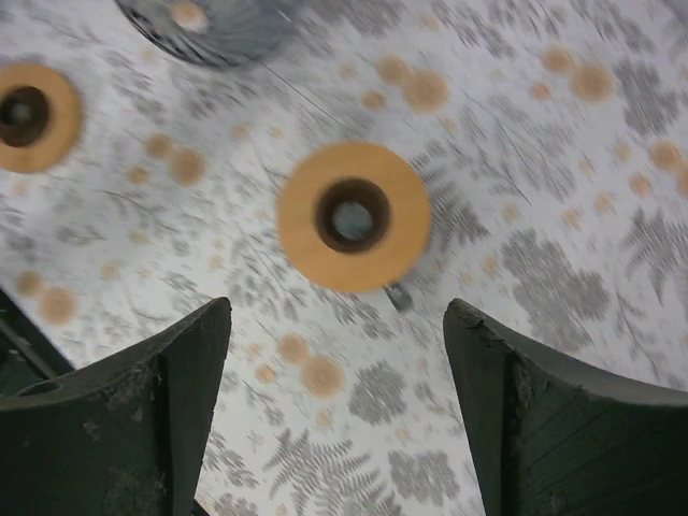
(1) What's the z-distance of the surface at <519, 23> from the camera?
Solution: 17.5 in
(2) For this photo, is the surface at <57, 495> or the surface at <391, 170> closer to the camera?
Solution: the surface at <57, 495>
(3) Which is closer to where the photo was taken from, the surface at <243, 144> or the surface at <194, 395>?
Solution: the surface at <194, 395>
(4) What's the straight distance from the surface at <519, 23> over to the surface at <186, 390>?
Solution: 19.6 in
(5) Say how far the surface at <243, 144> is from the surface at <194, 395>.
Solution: 14.9 in
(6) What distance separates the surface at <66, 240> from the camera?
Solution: 17.7 in
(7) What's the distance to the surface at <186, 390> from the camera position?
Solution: 4.2 in
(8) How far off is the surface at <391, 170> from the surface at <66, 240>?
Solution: 14.2 in
